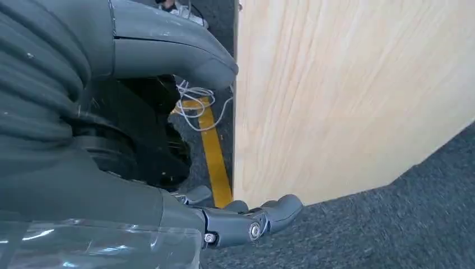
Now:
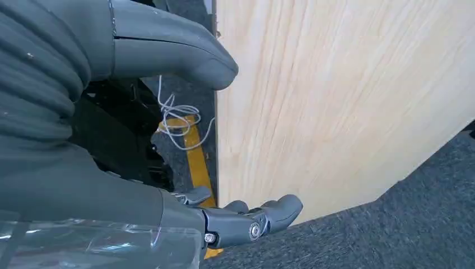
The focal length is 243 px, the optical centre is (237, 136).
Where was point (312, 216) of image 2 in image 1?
[323, 198]
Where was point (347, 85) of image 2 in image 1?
[365, 63]
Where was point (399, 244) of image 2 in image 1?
[411, 228]
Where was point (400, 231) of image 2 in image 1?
[413, 215]
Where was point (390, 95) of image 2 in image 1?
[410, 74]
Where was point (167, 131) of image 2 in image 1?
[182, 112]
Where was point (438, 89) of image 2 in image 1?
[462, 69]
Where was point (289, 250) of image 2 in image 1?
[300, 229]
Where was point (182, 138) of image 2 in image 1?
[196, 120]
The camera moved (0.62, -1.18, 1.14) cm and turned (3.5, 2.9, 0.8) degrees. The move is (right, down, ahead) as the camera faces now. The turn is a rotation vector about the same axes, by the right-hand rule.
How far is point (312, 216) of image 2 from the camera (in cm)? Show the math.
Same point in image 1: (323, 198)
Lens distortion: small
Corrected for the turn = (323, 198) rotated by (-3.5, -2.9, -0.8) degrees = (312, 212)
Shift in y = 212 - 216 = -4 px, too small to triangulate
Depth by eye ~ 77.5 cm
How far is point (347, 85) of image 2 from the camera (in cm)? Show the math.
Same point in image 1: (365, 63)
Lens distortion: small
Corrected for the turn = (365, 63) rotated by (-3.5, -2.9, -0.8) degrees = (347, 79)
Shift in y = 79 - 85 = -6 px, too small to triangulate
Depth by eye ~ 32.7 cm
